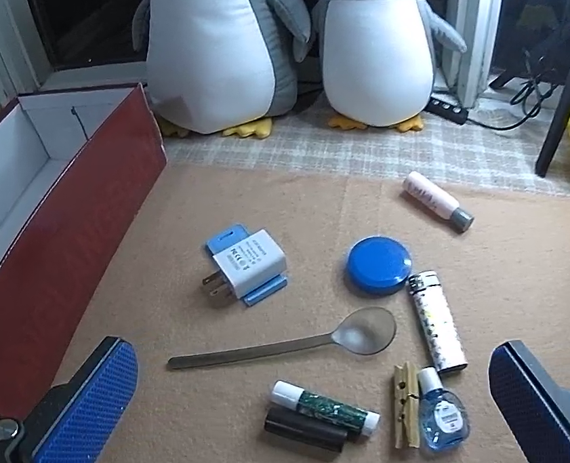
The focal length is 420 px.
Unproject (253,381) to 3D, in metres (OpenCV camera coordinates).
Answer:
(-0.022, 0.102, 0.272)

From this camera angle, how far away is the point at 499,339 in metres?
0.27

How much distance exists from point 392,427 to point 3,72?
2.413ft

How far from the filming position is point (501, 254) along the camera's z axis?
12.37 inches

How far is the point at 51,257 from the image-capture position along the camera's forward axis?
0.28 meters

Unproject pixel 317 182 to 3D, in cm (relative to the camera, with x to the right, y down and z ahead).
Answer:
(3.1, -4.6, 39.2)

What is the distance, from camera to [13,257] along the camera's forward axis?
239 millimetres

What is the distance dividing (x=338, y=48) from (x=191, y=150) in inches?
7.60

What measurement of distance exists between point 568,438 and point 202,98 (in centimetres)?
42.1

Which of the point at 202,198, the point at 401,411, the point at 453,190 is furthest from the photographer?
the point at 202,198

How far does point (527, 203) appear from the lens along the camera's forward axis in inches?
13.65

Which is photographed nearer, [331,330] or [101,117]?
[331,330]

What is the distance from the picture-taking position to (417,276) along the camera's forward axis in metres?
0.30

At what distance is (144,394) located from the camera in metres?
0.27

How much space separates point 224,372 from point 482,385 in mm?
178

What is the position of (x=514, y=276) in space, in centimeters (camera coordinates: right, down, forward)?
(18.3, 3.8, 29.9)

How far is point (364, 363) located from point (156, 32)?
1.235ft

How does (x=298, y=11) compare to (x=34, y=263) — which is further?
(x=298, y=11)

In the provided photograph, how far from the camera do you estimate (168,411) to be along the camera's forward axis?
262 millimetres

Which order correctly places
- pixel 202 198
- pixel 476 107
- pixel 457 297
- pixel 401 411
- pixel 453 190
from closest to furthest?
1. pixel 401 411
2. pixel 457 297
3. pixel 453 190
4. pixel 202 198
5. pixel 476 107

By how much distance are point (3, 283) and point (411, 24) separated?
1.319ft

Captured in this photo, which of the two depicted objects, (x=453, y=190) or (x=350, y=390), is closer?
(x=350, y=390)

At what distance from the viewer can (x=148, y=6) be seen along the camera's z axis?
41.3 cm
